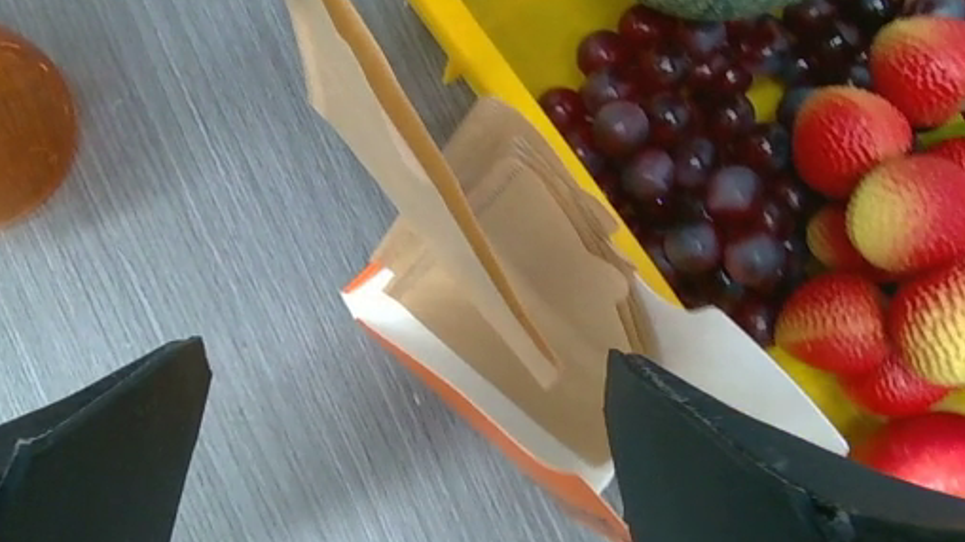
1. To center the gripper on the red apple, go left or right? Answer in a sentence.
To grasp the red apple, the jaws have to slide right.
2. How far does the arm still need to advance before the fingertips are even with the red apple? Roughly is fine. Answer in a sentence.
Ignoring sideways offset, the red apple is ahead of the fingertips along the approach axis by 4 cm.
